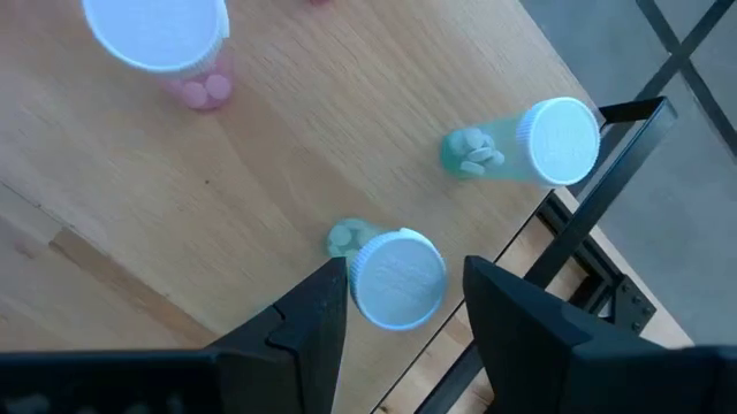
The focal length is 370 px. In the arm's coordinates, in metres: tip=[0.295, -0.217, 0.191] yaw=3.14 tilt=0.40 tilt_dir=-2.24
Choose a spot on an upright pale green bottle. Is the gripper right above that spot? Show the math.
Upright pale green bottle: pixel (396, 280)
Where the gripper would land: (412, 270)
Gap right in the picture ≈ -0.006 m
Gap up in the picture ≈ 0.000 m
Picture right, in the arm's axes = (cos(yaw), sin(yaw)) = (cos(3.14), sin(3.14)) = (-1.000, 0.002)
Picture up, in the arm's axes = (-sin(yaw), cos(yaw)) = (-0.002, -1.000)
Move = gap right × picture right + gap up × picture up = -0.006 × (-1.000, 0.002) + 0.000 × (-0.002, -1.000) = (0.006, 0.000) m
New position = tip + move = (0.295, -0.217) + (0.006, 0.000) = (0.301, -0.217) m
Distance to move = √(0.006² + 0.000²) = 0.006 m
Lined up (within 0.02 m)? 0.006 < 0.02, so yes
